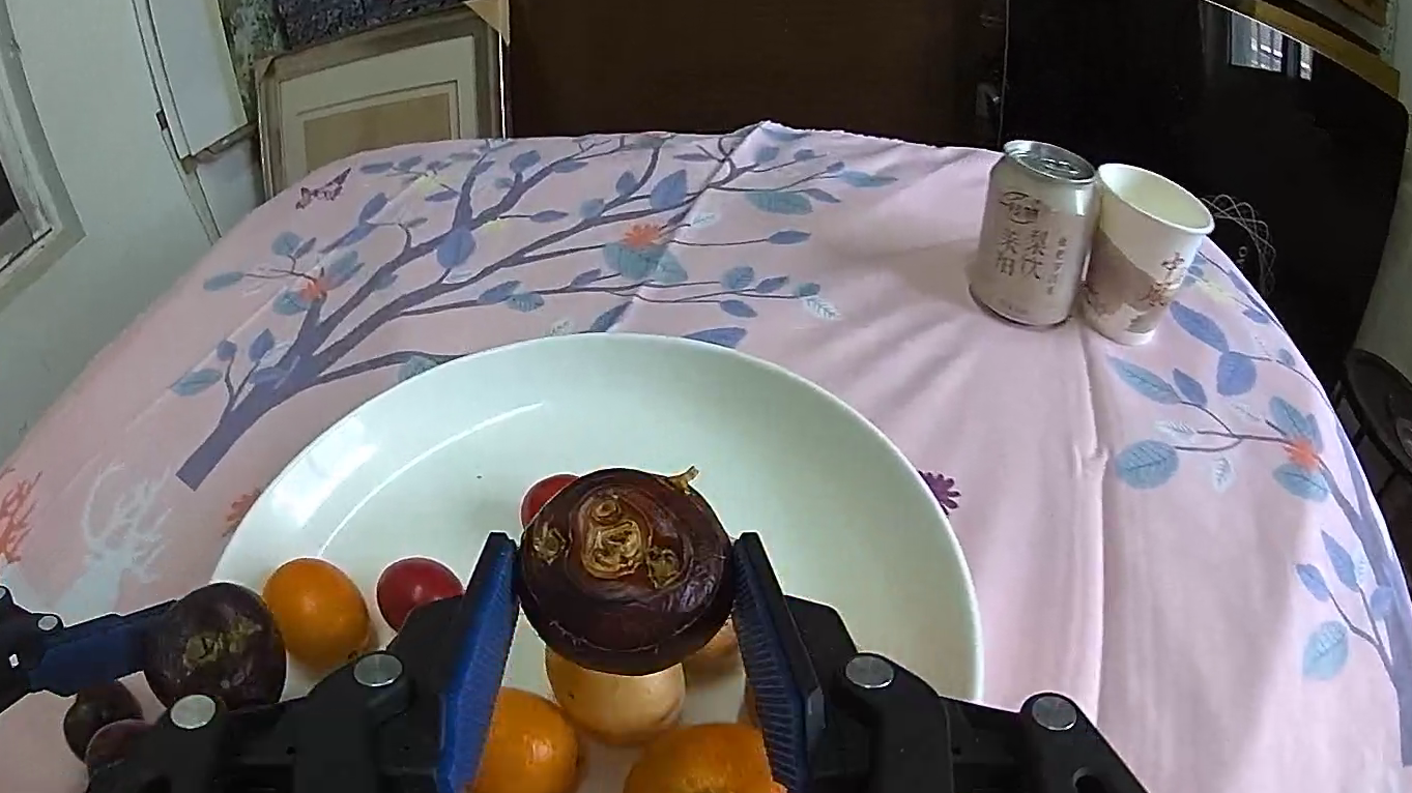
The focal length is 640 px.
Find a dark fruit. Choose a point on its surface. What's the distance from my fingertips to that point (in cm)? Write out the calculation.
Where the fingertips would meet: at (631, 566), depth ≈ 12.9 cm
Dark fruit: at (624, 583), depth ≈ 10.6 cm
Forward = object depth − fingertip depth = 10.6 − 12.9 = -2.3 cm
Right of the fingertips ≈ -0.1 cm
Down from the fingertips ≈ -0.3 cm
Distance = √(forward² + right² + down²) = √((-2.3)² + (-0.1)² + (-0.3)²) = 2.3 cm
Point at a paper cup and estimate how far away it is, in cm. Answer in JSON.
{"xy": [1148, 237], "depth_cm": 23.3}
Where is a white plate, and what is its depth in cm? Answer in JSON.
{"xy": [434, 462], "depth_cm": 25.7}
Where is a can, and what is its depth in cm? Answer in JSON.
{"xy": [1044, 191], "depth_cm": 25.5}
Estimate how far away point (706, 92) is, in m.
1.013
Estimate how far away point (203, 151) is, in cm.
114.2
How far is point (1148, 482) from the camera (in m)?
0.208
